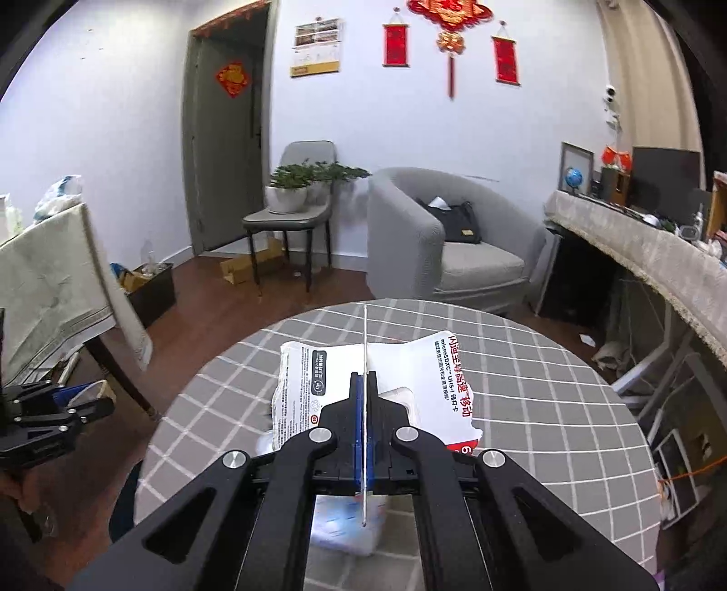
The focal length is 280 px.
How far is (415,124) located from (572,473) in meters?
1.604

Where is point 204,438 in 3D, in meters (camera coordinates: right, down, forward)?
(-0.132, 0.110, 0.186)

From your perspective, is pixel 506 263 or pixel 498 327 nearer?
pixel 498 327

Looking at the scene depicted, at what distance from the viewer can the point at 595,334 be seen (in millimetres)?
1203

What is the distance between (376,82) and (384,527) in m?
1.753

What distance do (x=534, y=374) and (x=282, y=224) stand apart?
123.0cm

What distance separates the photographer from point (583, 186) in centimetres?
113.5

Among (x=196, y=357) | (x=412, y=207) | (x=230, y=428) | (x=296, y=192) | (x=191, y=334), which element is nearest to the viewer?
(x=230, y=428)

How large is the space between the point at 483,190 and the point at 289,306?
1.154 meters

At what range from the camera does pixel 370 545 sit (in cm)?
11.8

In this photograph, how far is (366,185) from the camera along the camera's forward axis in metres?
1.527

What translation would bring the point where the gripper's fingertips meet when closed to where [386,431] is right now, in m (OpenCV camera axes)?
(0.007, 0.004, -0.045)

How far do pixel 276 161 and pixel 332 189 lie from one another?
482mm

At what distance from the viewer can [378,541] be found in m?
0.129

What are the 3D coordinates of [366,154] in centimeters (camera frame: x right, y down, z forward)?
(2.0, -86.6, 142.5)

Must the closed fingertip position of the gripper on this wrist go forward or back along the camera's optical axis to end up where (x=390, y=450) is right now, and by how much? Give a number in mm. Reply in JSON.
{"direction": "back", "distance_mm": 54}

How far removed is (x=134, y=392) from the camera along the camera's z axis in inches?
23.41

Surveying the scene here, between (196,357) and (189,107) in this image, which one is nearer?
(196,357)

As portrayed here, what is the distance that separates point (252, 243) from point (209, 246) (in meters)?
1.163

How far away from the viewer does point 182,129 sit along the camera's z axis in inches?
60.53

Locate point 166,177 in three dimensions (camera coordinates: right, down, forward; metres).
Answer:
(-1.510, -0.991, 1.582)

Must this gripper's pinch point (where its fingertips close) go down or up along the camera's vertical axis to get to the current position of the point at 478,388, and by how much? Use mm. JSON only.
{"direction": "down", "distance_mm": 44}

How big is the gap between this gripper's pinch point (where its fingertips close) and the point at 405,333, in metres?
0.207

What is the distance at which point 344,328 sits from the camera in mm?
334

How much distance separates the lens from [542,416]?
0.692ft

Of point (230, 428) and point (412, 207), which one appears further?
point (412, 207)

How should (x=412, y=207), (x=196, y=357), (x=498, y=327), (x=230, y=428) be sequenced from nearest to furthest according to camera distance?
1. (x=230, y=428)
2. (x=498, y=327)
3. (x=412, y=207)
4. (x=196, y=357)
